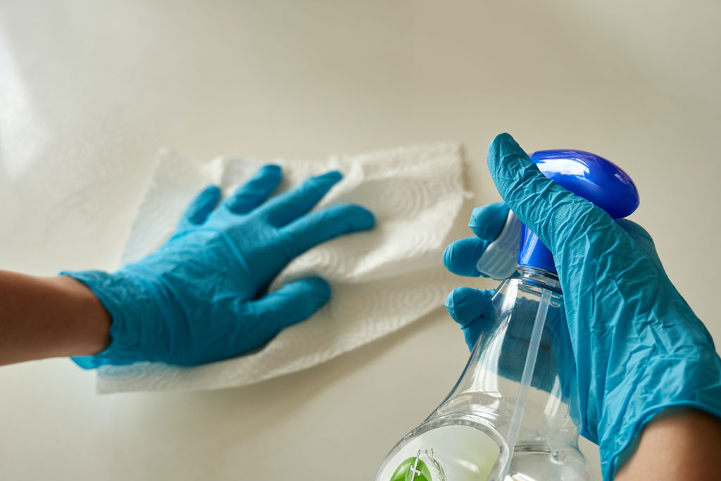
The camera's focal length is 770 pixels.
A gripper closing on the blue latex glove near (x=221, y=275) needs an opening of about 9.9 centimetres.
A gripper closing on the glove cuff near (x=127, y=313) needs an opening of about 6.9 centimetres.
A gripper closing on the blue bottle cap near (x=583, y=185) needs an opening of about 4.5 centimetres.
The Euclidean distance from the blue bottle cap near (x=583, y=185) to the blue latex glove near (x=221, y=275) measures 25.8 centimetres.
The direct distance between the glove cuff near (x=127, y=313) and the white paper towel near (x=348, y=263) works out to 15.1 centimetres.
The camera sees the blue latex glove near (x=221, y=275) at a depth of 51.1 centimetres.
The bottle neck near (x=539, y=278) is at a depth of 35.9 centimetres.
